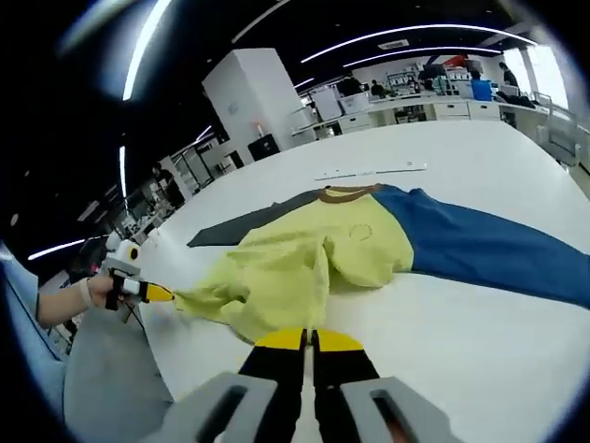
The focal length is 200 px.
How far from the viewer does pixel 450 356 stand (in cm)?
9.1

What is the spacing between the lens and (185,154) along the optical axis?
17.564 feet

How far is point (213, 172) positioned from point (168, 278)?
237.02 inches

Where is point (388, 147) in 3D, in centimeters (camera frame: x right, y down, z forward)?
(29.3, -24.2, 54.5)

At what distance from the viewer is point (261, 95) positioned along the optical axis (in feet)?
7.93

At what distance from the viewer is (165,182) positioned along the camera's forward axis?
17.153ft

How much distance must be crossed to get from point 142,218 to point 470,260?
625.4cm

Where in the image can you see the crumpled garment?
(304,258)

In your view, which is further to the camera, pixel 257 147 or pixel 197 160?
pixel 197 160

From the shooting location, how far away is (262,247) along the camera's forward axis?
34.3 cm

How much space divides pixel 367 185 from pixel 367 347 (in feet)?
1.06

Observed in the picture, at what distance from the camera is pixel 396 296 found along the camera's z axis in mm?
167

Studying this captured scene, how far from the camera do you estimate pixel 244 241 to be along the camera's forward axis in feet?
1.24

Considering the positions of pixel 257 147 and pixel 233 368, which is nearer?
pixel 233 368

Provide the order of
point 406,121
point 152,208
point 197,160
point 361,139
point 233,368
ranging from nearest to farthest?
1. point 233,368
2. point 361,139
3. point 406,121
4. point 152,208
5. point 197,160

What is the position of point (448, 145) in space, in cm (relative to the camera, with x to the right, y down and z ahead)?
(42.7, -22.7, 40.1)

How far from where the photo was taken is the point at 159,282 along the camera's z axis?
0.45 m

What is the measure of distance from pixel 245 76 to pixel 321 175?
2.70 metres
